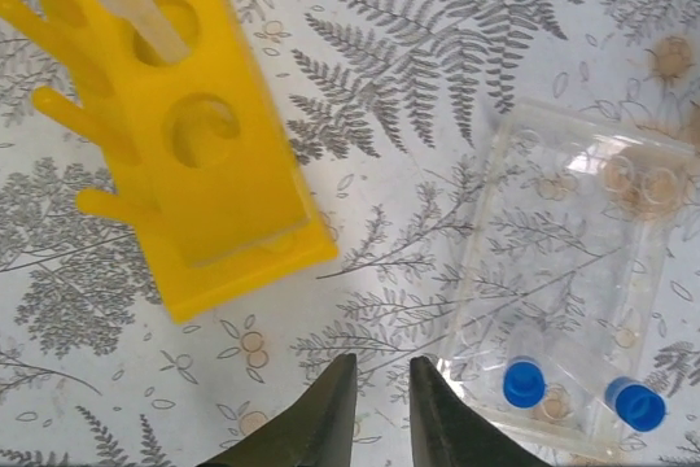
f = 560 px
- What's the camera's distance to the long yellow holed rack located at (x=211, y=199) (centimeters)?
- 15.8 cm.
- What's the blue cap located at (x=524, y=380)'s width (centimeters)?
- 1.3 cm.
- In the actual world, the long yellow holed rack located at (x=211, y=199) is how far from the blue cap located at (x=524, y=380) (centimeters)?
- 10.7 cm.
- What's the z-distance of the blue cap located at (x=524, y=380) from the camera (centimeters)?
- 17.1 cm.
